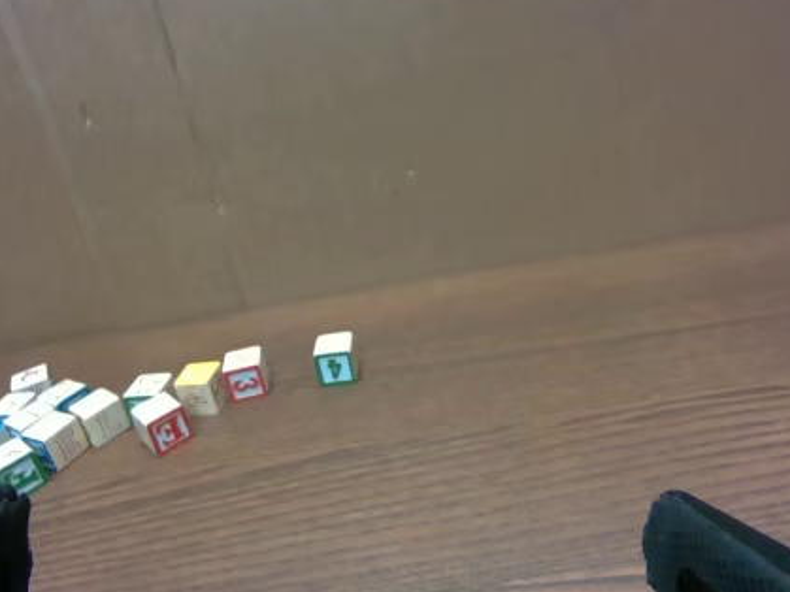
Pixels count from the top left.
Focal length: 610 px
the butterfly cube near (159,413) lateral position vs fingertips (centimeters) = left 14.1
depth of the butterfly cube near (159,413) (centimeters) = 43.9
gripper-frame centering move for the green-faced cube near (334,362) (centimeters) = left 1.6, then down 17.4
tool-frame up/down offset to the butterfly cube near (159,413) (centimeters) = down 18.9
